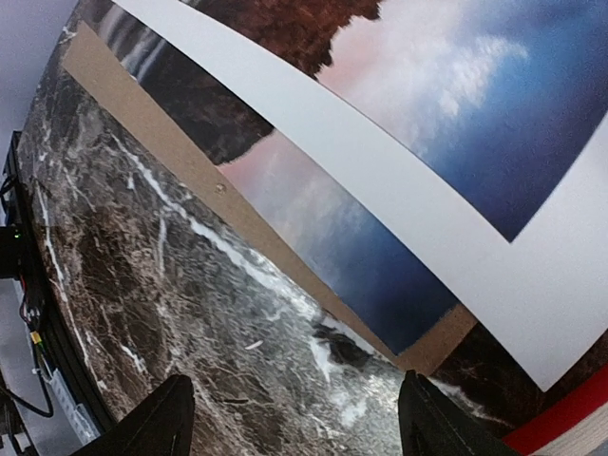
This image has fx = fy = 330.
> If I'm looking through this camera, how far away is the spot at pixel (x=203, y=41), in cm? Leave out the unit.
15.2
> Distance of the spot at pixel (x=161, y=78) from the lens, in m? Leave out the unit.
0.167
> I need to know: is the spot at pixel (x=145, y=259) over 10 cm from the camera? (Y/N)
Y
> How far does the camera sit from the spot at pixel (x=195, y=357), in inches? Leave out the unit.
6.4
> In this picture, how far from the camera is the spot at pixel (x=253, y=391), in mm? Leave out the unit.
144
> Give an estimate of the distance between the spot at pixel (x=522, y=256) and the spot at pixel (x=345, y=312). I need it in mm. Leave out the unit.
67
